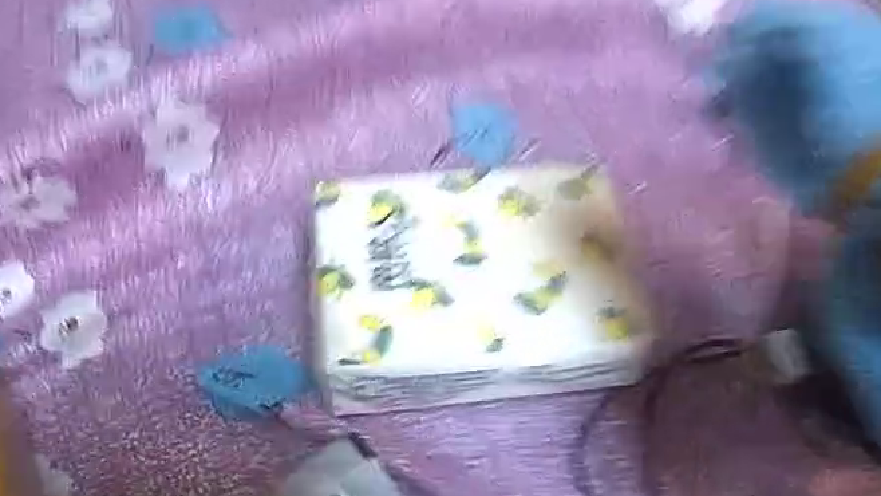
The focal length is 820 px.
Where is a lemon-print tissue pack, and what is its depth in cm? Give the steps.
Position in the image: (471, 283)
Opposite edges: (312, 300), (631, 268)
Size in the image = √((631 - 312)² + (300 - 268)²) = 321 px
Real size ≈ 7.3 cm
Depth = focal length · real size / size in the image = 820 · 7.3 / 321 = 18.6 cm
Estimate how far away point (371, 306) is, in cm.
17.6
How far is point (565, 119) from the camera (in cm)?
22.7
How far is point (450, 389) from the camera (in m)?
0.18
